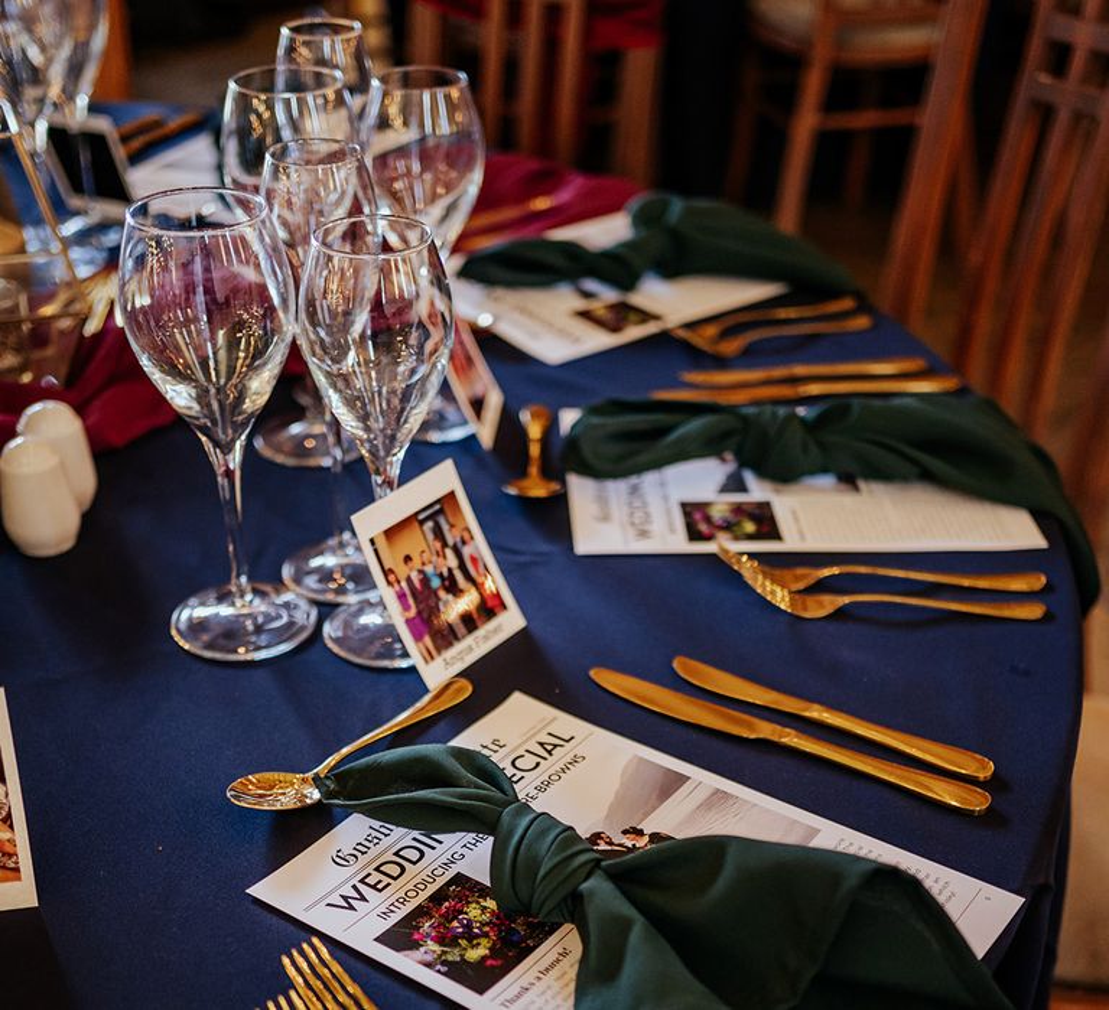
So how far is the wine glass at (x=214, y=378) from the wedding newspaper at (x=599, y=801) (inches)? Tell me briefly.
Close to 9.8 in.

Sanity check: how long is the wedding newspaper at (x=599, y=801) really (inches)? Answer in a sentence.
I'd put the wedding newspaper at (x=599, y=801) at 12.3 in.

Length of the wine glass at (x=214, y=378) (longest side) (inches)? Tell me briefly.
Looks like 8.0 in.

Depth to the dark green napkin at (x=844, y=448), please. Use inches. Tell me briefly.
Estimated at 42.9 in.

How far apart are the gold knife at (x=789, y=739) and the dark green napkin at (x=844, y=448) in real space, point to point (inches)? Tell me briefly.
About 9.5 in apart.

